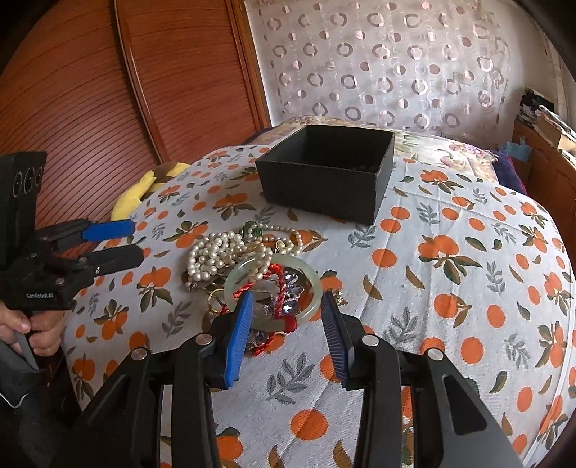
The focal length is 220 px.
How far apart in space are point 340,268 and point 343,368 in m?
0.115

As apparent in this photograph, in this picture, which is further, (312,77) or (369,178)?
(312,77)

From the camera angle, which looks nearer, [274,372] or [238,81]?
[274,372]

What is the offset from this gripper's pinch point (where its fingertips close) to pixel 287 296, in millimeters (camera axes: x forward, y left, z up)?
(26, 1, -2)

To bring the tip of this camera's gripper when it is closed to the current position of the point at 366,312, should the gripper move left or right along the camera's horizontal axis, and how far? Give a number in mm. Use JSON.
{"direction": "right", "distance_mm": 55}

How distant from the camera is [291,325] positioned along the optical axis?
130 mm

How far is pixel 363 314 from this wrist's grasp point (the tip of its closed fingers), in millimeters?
57

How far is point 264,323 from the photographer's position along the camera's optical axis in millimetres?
132

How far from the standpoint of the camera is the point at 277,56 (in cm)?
160.0

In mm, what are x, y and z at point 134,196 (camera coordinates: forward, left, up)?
(489, 411, 126)

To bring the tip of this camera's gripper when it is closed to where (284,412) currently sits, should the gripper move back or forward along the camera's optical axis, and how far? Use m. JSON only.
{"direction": "back", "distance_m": 0.024}

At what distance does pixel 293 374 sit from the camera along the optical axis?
0.124 meters

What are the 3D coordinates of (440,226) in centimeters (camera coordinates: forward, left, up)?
(18.4, -15.5, 1.6)

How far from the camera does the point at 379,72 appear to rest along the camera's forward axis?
4.427ft

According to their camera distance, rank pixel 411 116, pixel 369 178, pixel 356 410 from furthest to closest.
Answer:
pixel 411 116, pixel 369 178, pixel 356 410

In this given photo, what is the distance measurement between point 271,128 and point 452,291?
139.6 centimetres

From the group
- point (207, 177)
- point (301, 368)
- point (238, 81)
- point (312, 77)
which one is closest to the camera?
point (301, 368)

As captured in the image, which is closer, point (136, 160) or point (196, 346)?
point (196, 346)

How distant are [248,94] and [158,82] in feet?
2.040

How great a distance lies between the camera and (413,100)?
137.8 centimetres

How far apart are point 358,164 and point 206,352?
0.278m

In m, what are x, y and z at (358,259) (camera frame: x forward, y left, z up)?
(0.178, -0.060, -0.014)

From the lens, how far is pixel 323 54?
56.61 inches

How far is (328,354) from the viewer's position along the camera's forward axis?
0.129m

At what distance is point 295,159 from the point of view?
280 millimetres

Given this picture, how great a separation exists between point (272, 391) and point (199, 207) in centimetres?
24.8

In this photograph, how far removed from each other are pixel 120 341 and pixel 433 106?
2.221m
